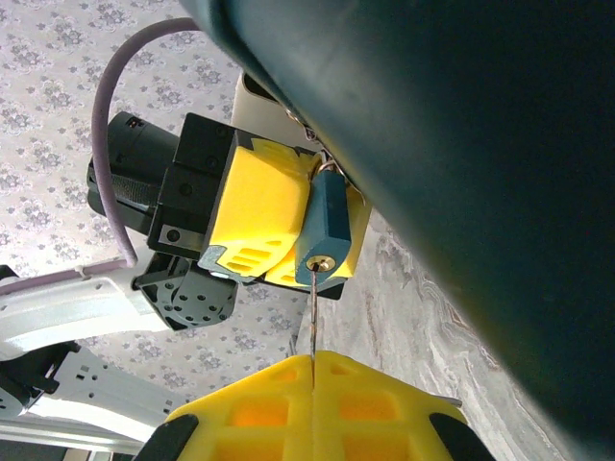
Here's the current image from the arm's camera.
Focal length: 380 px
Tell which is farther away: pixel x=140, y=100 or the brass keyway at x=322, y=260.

Pixel x=140, y=100

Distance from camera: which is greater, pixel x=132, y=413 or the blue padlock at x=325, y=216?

Pixel x=132, y=413

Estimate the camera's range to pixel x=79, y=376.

About 405 mm

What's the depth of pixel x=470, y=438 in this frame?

About 57 mm

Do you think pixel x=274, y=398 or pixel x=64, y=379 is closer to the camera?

Pixel x=274, y=398

